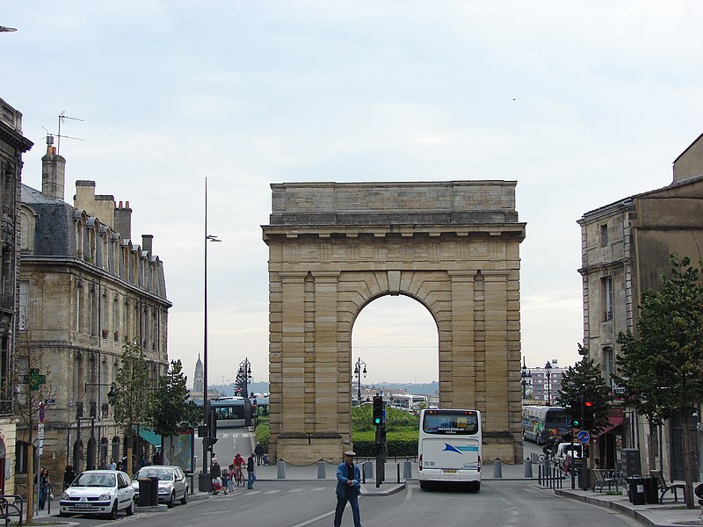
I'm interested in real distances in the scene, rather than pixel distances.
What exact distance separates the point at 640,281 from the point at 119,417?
2406 centimetres

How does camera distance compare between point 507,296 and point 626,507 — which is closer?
point 626,507

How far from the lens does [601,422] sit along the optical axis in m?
44.8

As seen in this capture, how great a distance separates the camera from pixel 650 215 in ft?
154

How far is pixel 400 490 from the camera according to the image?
41719 millimetres

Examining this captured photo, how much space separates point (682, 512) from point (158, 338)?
4562 cm

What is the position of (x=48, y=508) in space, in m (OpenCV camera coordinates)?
(-10.02, 8.13, 35.03)

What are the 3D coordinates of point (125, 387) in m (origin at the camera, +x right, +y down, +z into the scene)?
(-10.95, 6.02, 51.22)

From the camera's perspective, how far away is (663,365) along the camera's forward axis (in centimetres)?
3034

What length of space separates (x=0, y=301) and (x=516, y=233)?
29.4m

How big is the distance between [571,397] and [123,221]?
29.4 metres

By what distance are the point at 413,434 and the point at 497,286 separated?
1648 centimetres

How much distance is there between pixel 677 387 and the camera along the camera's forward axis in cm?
3014

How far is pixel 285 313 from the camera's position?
57906mm

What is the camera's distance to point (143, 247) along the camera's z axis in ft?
225

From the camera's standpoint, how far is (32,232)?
4831cm

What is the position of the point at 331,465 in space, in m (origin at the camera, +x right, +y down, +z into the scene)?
(-1.05, 10.74, 56.12)

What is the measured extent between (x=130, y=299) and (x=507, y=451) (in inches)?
894

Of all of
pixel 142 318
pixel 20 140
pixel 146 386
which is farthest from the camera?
pixel 142 318

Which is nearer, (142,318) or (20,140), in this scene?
(20,140)

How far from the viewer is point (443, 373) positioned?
187ft

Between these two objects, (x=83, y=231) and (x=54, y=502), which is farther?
(x=83, y=231)

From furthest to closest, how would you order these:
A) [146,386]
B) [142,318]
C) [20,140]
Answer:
1. [142,318]
2. [146,386]
3. [20,140]
